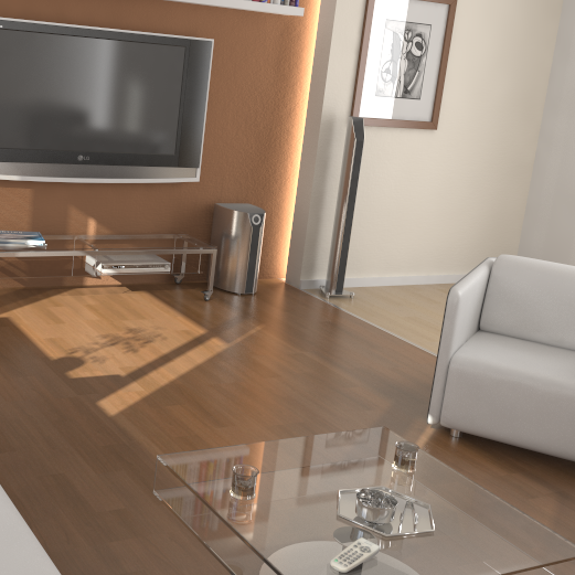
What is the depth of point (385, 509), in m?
2.81
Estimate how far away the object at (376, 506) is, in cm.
276.1
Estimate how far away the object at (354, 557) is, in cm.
253.2
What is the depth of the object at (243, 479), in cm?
282.8
